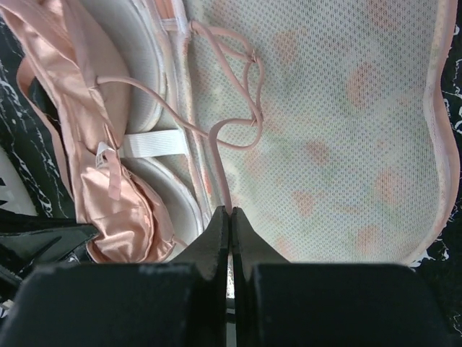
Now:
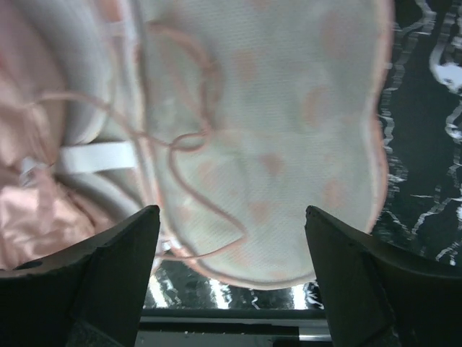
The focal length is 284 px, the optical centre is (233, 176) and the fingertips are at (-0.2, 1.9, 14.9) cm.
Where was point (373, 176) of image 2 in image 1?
[439, 165]
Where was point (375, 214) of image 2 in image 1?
[443, 213]
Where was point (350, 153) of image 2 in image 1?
[408, 139]
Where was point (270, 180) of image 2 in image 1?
[316, 168]
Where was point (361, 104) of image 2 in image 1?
[419, 80]
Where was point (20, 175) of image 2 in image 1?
[95, 157]
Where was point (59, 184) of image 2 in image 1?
[123, 168]
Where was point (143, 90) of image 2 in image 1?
[190, 79]
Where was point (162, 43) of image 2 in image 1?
[208, 35]
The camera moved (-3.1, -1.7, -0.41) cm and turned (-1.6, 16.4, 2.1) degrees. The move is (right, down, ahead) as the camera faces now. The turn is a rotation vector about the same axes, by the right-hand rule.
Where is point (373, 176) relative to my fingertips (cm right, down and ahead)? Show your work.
Same point in image 1: (439, 165)
Lens distortion: small
Without the rotation = (439, 165) rotated by (1.6, -16.4, -2.1) degrees = (334, 154)
Disparity in x = 334 - 373 = -39 px
Pixels from centre = 334 - 233 = 101 px
Depth = (focal length * move right - pixels from centre * move ahead) / disparity = (284 * (-3.1) - 101 * (-0.41)) / (-39) = (-880.4 - (-41.41)) / (-39) = -838.99 / (-39) = 21.5 cm
Right of the camera = (x - centre x) * depth / focal length = (373 - 233) * 21.5 / 284 = 10.6 cm
Down from the camera = (y - centre y) * depth / focal length = (176 - 176) * 21.5 / 284 = 0.0 cm
From the fingertips = (right, down, depth) - fingertips = (10.6, 0.0, 21.5) - (-0.2, 1.9, 14.9) = (10.8, -1.9, 6.6) cm
Is that point where the fingertips would close? no
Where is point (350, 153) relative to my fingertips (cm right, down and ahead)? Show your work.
Same point in image 1: (408, 139)
Lens distortion: small
Without the rotation = (408, 139) rotated by (1.6, -16.4, -2.1) degrees = (309, 131)
Disparity in x = 309 - 350 = -41 px
Pixels from centre = 309 - 233 = 76 px
Depth = (focal length * move right - pixels from centre * move ahead) / disparity = (284 * (-3.1) - 76 * (-0.41)) / (-41) = (-880.4 - (-31.16)) / (-41) = -849.24 / (-41) = 20.7 cm
Right of the camera = (x - centre x) * depth / focal length = (350 - 233) * 20.7 / 284 = 8.5 cm
Down from the camera = (y - centre y) * depth / focal length = (153 - 176) * 20.7 / 284 = -1.7 cm
From the fingertips = (right, down, depth) - fingertips = (8.5, -1.7, 20.7) - (-0.2, 1.9, 14.9) = (8.7, -3.6, 5.8) cm
Is that point where the fingertips would close? no
